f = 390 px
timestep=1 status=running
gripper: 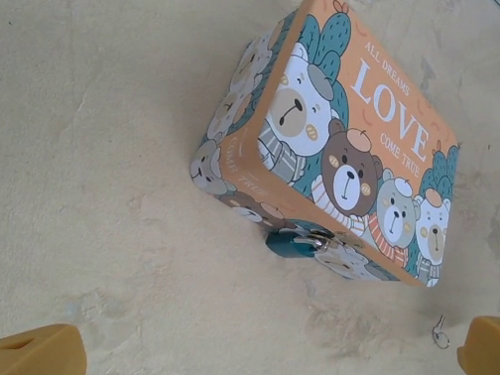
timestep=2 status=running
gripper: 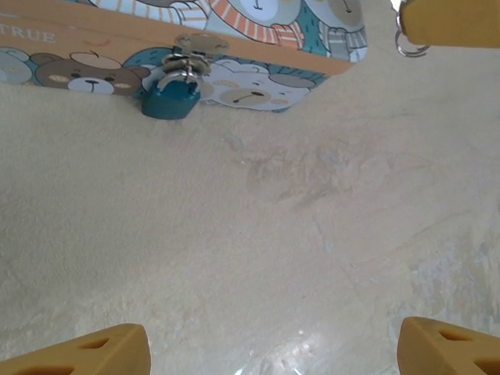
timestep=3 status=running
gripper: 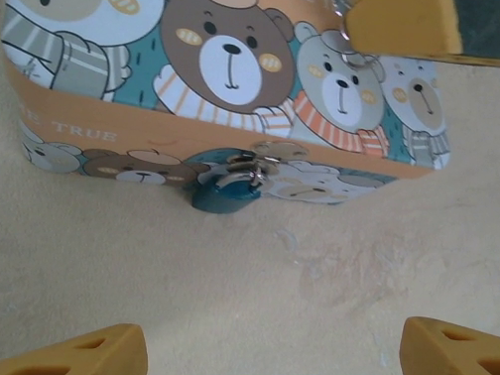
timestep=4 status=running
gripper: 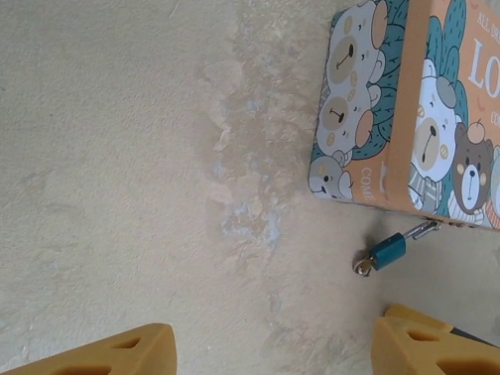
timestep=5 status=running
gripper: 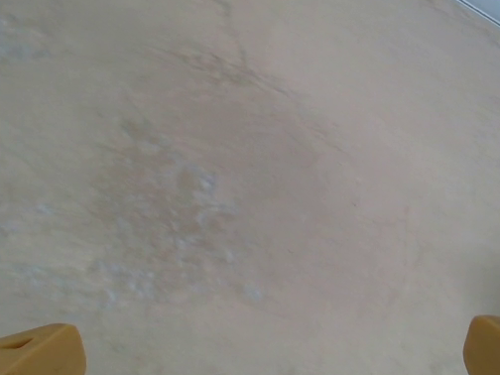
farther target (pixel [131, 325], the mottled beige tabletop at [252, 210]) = the mottled beige tabletop at [252, 210]
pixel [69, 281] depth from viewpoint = 21.1 centimeters
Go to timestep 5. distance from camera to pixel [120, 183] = 24.0 centimeters
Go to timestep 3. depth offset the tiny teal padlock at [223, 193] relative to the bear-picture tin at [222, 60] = 4.1 centimeters
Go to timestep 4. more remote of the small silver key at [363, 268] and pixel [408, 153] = the small silver key at [363, 268]
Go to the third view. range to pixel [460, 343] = 7.3 centimeters
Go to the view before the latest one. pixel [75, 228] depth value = 16.7 centimeters
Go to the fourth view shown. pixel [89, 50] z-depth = 16.8 centimeters
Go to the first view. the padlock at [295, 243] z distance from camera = 25.1 centimeters
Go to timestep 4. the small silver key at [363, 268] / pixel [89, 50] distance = 21.8 centimeters
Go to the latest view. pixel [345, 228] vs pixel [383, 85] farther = pixel [383, 85]
